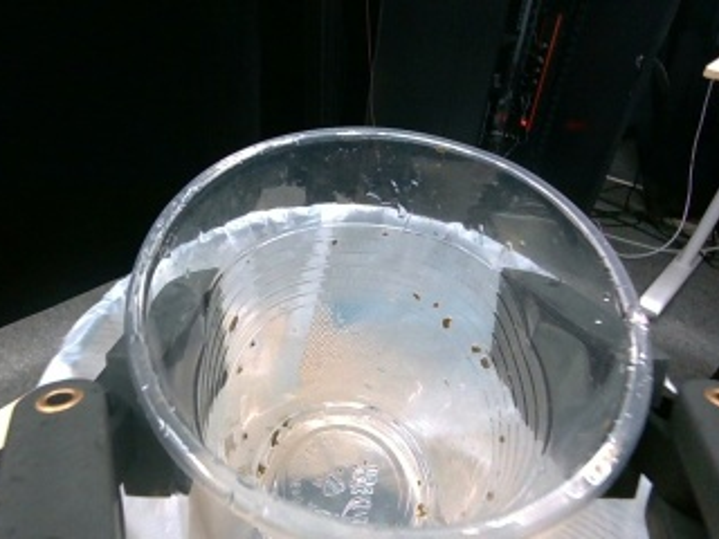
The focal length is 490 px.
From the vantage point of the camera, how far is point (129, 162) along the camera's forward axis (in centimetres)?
108.1

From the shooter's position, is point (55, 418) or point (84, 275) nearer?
point (55, 418)

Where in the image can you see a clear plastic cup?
(385, 346)

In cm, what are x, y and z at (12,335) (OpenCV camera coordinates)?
(-99.5, 19.1, 131.0)

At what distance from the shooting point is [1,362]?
123.5 cm

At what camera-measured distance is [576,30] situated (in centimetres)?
149.9

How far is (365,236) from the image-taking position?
13.6 cm

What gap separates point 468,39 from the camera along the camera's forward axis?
1.504 metres

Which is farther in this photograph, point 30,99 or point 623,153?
point 623,153

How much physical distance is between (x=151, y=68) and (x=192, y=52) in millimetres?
110

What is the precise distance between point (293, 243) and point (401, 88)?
1651 millimetres

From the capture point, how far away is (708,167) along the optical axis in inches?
67.32

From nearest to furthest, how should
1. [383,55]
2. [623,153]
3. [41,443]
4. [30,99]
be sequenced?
[41,443], [30,99], [383,55], [623,153]

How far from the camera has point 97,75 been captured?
3.132 feet

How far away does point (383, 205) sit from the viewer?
0.434 ft

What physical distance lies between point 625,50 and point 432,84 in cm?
53.6

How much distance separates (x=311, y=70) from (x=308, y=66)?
0.018m

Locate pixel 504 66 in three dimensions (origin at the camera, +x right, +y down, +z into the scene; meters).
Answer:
(0.455, -0.646, 1.590)
